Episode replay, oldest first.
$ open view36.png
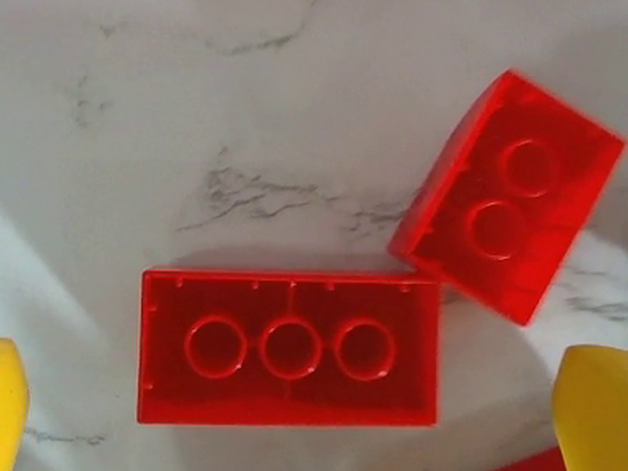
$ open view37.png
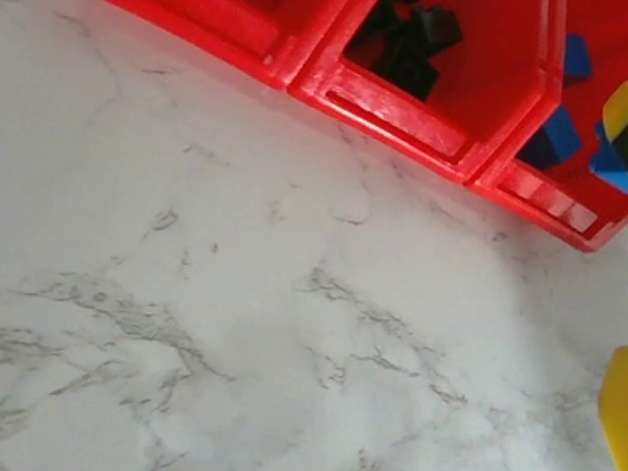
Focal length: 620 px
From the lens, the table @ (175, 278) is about 10.9 in away.
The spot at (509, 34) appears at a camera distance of 13.5 in.
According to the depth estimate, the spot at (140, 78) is 11.0 in from the camera.
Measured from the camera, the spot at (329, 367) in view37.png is 12.5 in away.
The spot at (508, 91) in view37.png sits 13.0 in from the camera.
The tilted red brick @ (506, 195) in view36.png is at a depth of 5.5 in.
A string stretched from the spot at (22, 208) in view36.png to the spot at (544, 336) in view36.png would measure 5.3 in.
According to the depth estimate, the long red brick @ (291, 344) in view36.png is 5.4 in from the camera.
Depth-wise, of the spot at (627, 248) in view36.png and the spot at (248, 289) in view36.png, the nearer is the spot at (248, 289) in view36.png.
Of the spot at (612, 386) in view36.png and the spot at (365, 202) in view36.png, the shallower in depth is the spot at (612, 386) in view36.png.
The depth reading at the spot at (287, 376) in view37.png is 11.9 in.
